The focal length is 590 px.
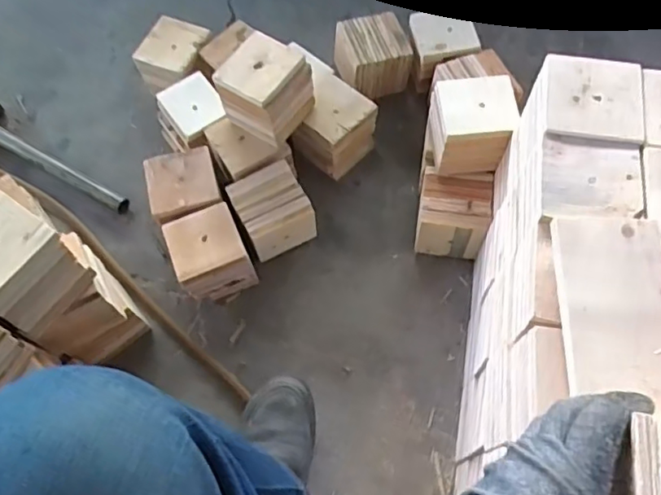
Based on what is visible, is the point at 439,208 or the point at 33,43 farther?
the point at 33,43

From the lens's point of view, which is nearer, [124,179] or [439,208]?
[439,208]

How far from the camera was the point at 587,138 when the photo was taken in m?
0.558

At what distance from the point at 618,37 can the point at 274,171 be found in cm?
65.2

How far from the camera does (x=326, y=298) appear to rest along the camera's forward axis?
2.736 ft

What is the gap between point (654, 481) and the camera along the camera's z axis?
336 millimetres

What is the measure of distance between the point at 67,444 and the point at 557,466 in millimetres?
265

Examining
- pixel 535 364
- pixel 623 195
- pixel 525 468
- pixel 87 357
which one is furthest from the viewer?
pixel 87 357

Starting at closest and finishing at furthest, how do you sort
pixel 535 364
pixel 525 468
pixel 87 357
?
1. pixel 525 468
2. pixel 535 364
3. pixel 87 357

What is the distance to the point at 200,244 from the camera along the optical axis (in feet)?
2.546

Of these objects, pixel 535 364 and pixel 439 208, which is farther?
pixel 439 208

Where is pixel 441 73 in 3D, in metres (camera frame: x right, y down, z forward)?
(0.167, -0.261, 0.887)

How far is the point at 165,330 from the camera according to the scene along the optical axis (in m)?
0.825

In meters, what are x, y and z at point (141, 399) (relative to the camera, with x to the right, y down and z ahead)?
(-0.097, 0.078, 0.304)

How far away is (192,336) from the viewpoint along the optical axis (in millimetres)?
811

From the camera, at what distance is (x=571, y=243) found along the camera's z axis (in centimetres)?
49.0

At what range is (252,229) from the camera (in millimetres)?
797

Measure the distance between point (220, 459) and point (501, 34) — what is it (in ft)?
3.031

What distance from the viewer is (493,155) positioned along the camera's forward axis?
0.752m

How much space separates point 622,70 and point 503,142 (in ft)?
0.574

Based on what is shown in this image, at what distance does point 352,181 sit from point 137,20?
564 millimetres

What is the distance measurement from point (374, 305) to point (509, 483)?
480 mm

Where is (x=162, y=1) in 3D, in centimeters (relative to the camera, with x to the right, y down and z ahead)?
(-32.7, -47.9, 115.0)
